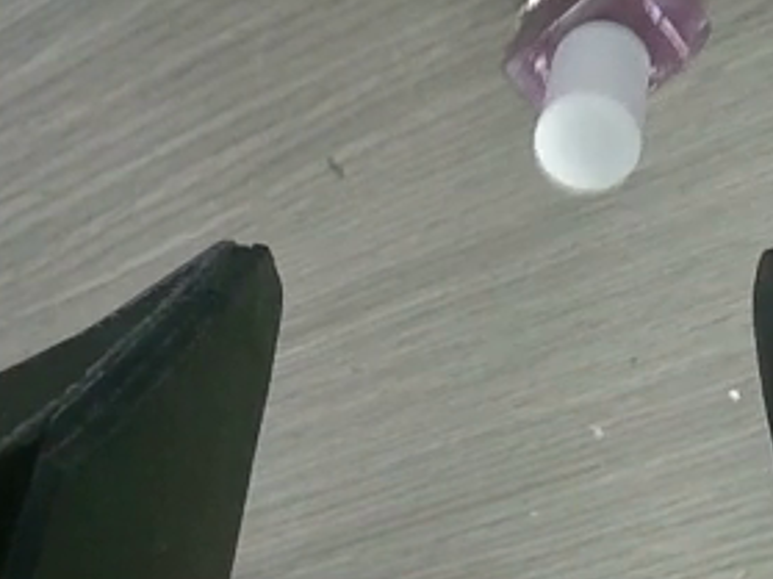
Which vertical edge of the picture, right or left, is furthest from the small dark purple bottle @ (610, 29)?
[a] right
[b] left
[b]
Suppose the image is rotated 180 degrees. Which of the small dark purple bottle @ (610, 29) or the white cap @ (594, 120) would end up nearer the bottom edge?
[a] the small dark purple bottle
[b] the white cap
[a]
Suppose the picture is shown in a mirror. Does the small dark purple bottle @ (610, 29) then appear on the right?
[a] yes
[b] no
[b]
